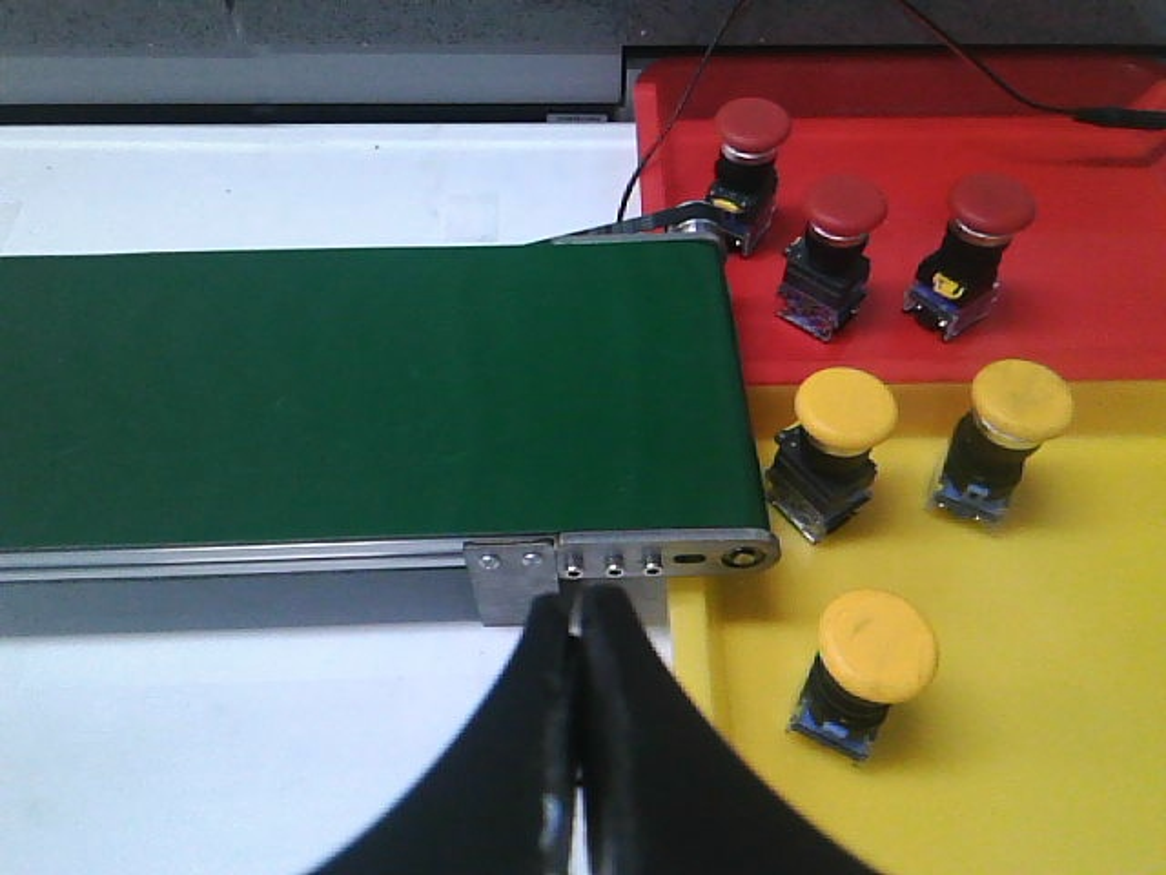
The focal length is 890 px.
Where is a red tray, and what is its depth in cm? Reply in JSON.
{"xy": [908, 123], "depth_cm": 56.4}
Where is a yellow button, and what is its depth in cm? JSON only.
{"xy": [877, 646], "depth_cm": 28.6}
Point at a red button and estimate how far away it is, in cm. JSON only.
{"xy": [990, 205], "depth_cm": 40.5}
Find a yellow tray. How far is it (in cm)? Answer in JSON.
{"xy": [1026, 761], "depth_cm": 33.5}
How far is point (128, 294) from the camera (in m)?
0.390
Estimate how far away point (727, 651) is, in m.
0.364
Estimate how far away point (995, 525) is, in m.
0.395
